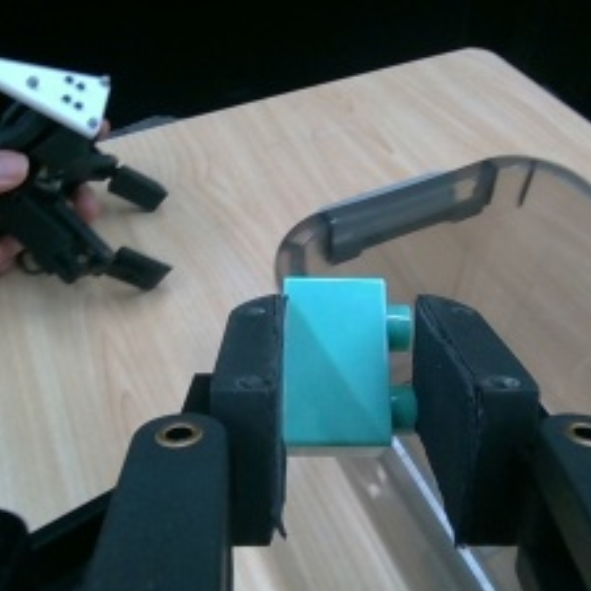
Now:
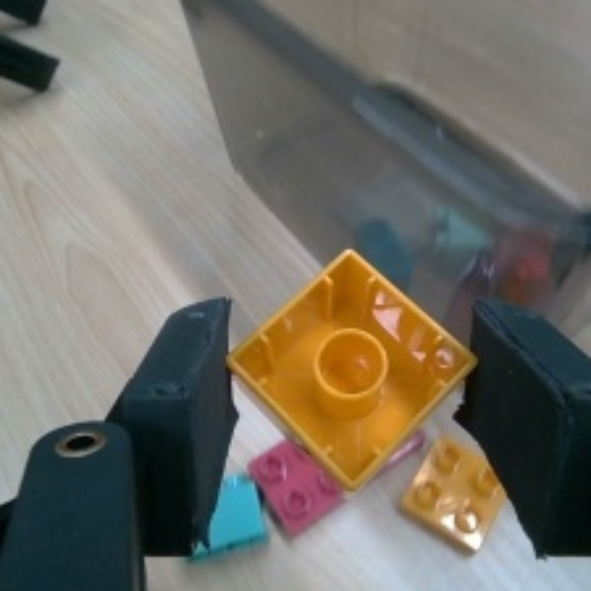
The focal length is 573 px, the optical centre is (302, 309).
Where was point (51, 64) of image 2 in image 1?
[164, 271]
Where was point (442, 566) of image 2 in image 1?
out of view
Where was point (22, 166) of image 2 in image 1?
[122, 372]
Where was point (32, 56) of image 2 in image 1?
[150, 265]
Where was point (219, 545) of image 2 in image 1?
out of view
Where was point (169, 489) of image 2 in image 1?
on the gripper
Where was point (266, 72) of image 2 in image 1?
hidden
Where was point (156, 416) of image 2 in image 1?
on the gripper
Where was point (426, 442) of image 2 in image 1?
out of view
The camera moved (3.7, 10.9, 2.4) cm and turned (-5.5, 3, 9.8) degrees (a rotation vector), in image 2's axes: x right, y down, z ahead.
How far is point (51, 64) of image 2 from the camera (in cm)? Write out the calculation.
Same point in image 1: (164, 271)
Lens distortion: small
Corrected for the turn = (164, 271) rotated by (5.5, -3, -9.8) degrees = (121, 242)
Disparity in y = 242 − 64 = 178 px
Pixels from centre = 242 − 309 = -67 px
Depth = (focal length × move down − pixels from centre × move ahead) / disparity = (573 × 10.9 − (-67) × 2.4) / 178 = (6245.7 − (-160.8)) / 178 = 6406.5 / 178 = 36.0 cm
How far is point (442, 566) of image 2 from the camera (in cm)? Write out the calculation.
Same point in image 1: out of view, so can't triangulate
Estimated depth ≈ 20.5 cm
